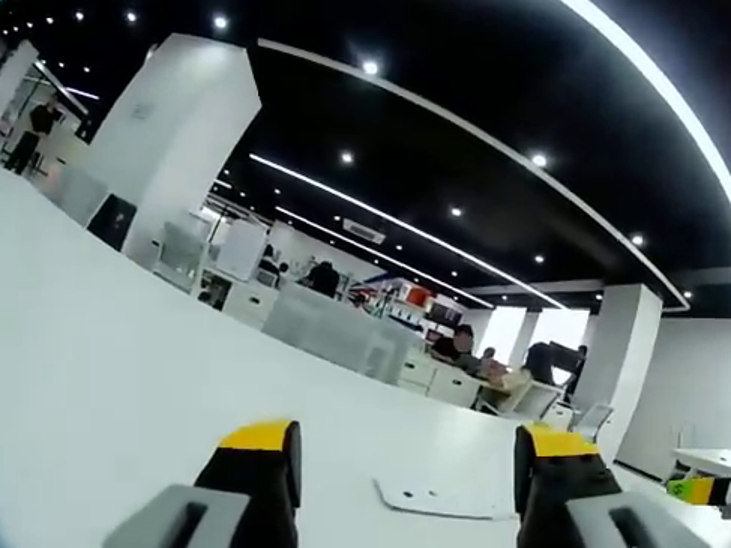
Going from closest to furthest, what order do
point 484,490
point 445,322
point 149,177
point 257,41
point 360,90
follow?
point 484,490 < point 149,177 < point 257,41 < point 360,90 < point 445,322

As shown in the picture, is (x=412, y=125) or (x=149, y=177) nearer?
(x=149, y=177)

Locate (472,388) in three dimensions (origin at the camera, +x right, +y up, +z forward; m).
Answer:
(0.819, -0.901, 2.268)

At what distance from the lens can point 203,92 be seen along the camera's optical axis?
2089mm

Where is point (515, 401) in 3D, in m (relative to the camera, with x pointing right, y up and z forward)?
(1.056, -0.928, 1.957)

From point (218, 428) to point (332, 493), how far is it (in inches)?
5.02

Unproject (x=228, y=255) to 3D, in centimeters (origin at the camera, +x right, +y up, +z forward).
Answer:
(-100.7, 12.9, 217.0)

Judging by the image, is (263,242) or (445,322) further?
(445,322)

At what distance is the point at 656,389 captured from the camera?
3073mm

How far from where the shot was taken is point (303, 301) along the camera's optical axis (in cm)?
99.3

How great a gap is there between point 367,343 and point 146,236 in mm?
2306

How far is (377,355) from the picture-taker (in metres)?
0.965

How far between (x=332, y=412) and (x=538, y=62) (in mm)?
2486

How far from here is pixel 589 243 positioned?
3.472 m

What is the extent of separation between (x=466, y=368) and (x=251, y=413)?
2.980m

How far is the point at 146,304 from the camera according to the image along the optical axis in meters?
0.522

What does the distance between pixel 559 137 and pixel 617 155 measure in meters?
0.584

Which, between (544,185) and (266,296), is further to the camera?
(544,185)

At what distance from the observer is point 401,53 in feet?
7.273

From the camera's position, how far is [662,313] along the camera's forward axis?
3.535 m

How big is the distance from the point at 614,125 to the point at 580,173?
2.610ft

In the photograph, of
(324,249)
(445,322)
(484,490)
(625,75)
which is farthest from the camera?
(324,249)

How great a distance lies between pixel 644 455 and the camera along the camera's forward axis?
2.673m
